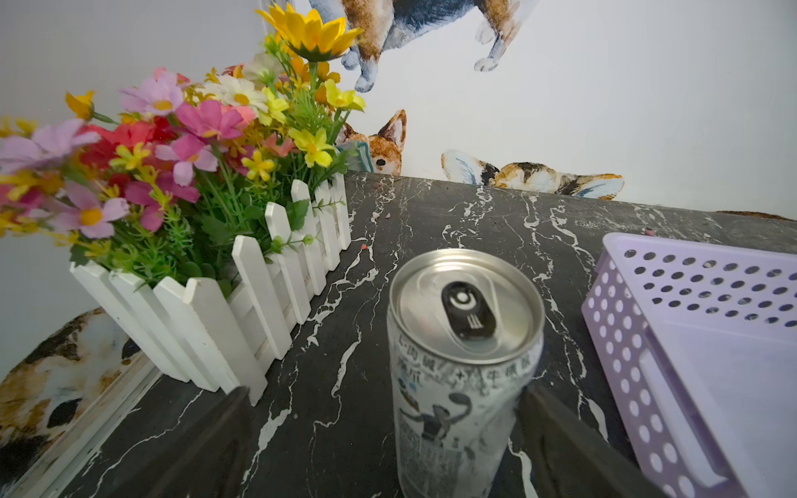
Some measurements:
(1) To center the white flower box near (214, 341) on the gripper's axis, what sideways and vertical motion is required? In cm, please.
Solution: 10.3 to the left; 3.3 down
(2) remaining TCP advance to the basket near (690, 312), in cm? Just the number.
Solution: 13.5
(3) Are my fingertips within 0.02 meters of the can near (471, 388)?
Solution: Nope.
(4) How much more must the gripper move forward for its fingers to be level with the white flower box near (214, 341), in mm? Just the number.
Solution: 59
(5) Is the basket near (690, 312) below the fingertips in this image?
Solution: Nope.
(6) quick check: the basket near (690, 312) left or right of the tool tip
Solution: right
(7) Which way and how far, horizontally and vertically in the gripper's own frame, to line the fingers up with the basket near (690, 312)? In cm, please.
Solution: 27.1 to the right; 7.7 down
